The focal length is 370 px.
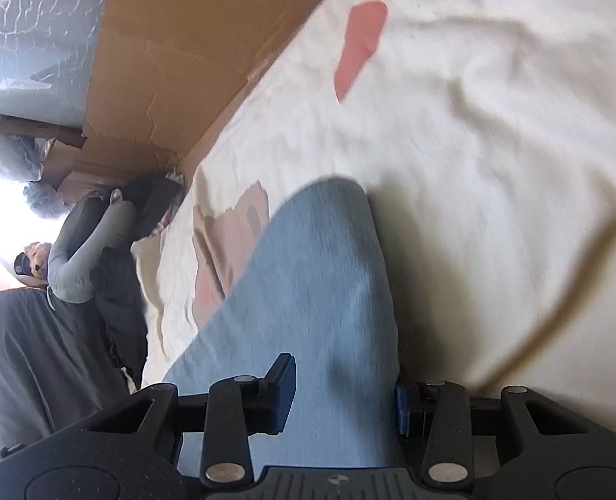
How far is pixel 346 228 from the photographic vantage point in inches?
6.13

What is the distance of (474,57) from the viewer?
144 mm

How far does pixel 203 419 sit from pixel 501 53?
173 millimetres

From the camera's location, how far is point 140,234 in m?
0.668

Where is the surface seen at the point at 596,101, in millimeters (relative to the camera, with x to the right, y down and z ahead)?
(96, -53, 93)

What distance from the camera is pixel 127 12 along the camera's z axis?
0.349m

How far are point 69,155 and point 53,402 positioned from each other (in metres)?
0.553

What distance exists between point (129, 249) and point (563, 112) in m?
0.684

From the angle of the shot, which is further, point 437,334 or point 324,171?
point 324,171

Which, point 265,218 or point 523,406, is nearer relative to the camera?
point 523,406

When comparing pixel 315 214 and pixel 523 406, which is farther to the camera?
pixel 315 214

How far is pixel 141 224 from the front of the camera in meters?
0.682

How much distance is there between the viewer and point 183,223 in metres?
0.524

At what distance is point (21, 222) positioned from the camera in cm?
74.6

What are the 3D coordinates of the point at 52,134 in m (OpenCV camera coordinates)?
(-0.536, -0.247, 0.631)

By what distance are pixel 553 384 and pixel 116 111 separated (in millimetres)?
684

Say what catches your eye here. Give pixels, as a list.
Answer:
- jeans [324,286]

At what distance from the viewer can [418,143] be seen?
0.169 m
